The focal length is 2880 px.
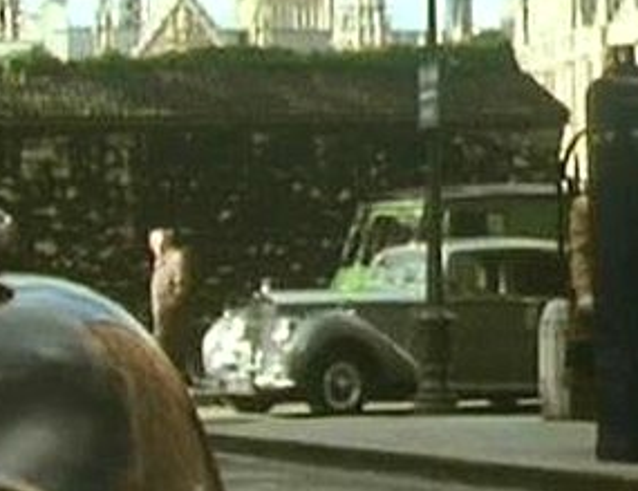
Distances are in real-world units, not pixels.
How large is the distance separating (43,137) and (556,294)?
18.4 m

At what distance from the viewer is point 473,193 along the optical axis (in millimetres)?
28123

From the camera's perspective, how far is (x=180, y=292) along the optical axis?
24862 millimetres

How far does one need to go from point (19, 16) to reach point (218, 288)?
18.2 ft

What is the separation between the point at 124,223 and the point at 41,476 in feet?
132

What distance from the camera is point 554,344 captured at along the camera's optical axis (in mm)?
19335

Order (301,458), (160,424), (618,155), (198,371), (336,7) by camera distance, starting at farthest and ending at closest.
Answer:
(336,7), (198,371), (301,458), (618,155), (160,424)

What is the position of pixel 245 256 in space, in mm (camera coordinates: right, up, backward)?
(-1121, -170, -43720)

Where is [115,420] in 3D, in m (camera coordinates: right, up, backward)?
(-0.20, -0.17, -2.80)

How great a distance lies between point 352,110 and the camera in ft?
145

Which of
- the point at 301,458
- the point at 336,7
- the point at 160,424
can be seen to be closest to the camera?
the point at 160,424

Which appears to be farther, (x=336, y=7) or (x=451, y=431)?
(x=336, y=7)

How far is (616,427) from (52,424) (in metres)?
11.5

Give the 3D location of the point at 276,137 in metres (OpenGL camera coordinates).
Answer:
(-0.65, 1.64, -43.96)

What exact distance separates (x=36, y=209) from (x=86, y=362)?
40.3m

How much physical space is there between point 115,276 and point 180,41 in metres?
28.9

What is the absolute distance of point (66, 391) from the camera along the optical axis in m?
2.80

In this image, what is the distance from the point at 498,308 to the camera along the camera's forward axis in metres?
25.2

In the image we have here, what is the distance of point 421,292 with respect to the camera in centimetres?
2571

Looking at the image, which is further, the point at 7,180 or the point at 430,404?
the point at 7,180

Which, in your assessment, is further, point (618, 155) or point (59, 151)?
point (59, 151)

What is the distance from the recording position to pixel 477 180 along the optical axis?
42590 millimetres

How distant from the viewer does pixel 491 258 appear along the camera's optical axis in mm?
25440
